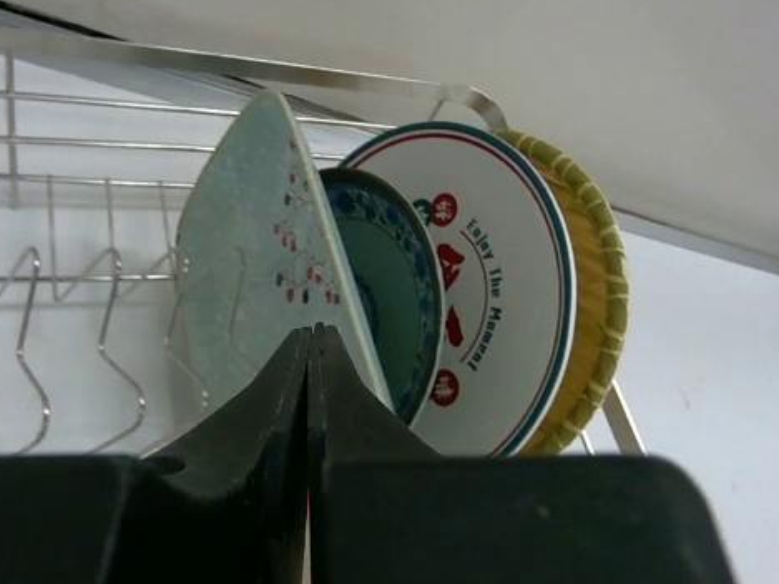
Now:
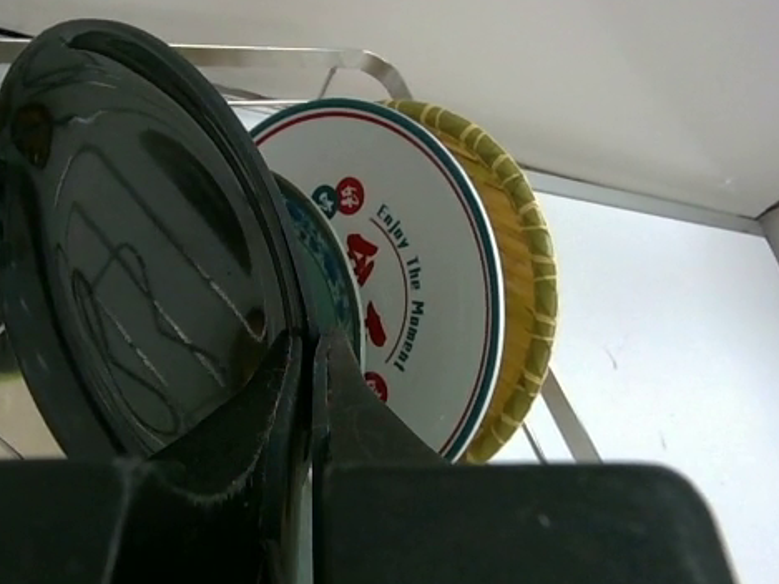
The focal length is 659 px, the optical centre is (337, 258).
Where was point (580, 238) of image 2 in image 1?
[668, 278]
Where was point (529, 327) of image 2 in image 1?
[598, 341]
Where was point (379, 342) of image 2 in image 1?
[456, 342]
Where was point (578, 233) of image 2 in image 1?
[667, 274]
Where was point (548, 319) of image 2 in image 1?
[617, 334]
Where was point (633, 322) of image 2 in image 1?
[711, 368]
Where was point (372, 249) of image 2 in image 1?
[459, 258]
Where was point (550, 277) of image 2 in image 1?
[622, 296]
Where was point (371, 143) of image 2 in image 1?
[469, 163]
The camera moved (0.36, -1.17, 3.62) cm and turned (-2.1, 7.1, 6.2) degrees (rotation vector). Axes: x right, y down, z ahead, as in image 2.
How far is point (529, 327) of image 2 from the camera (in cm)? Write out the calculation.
Match in image 1: (598, 341)
Lens distortion: small
Without the rotation = (598, 341) rotated by (2.1, -7.1, -6.2) degrees = (513, 291)
Shift in y = 291 − 327 = -36 px
Pixels from centre = 291 − 258 = 33 px
Depth = (focal length × move down − pixels from centre × move ahead) ÷ shift = (659 × (-1.17) − 33 × 3.62) ÷ (-36) = (-771.03 − 119.46) ÷ (-36) = -890.49 ÷ (-36) = 24.7 cm
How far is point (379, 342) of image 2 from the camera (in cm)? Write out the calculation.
Match in image 1: (456, 342)
Lens distortion: small
Without the rotation = (456, 342) rotated by (2.1, -7.1, -6.2) degrees = (380, 308)
Shift in y = 308 − 342 = -34 px
Pixels from centre = 308 − 258 = 50 px
Depth = (focal length × move down − pixels from centre × move ahead) ÷ shift = (659 × (-1.17) − 50 × 3.62) ÷ (-34) = (-771.03 − 181) ÷ (-34) = -952.03 ÷ (-34) = 28.0 cm
